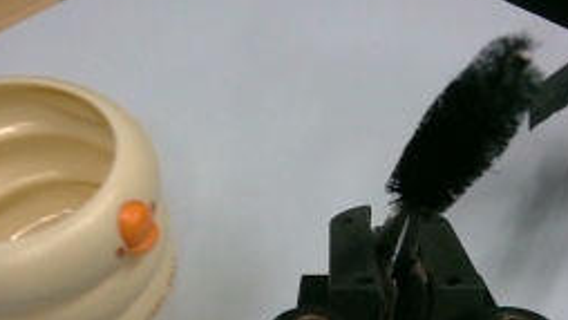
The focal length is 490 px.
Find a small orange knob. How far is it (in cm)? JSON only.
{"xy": [137, 220], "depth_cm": 17.5}
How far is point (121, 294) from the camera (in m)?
0.198
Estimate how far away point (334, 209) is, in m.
0.310
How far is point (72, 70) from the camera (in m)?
0.334
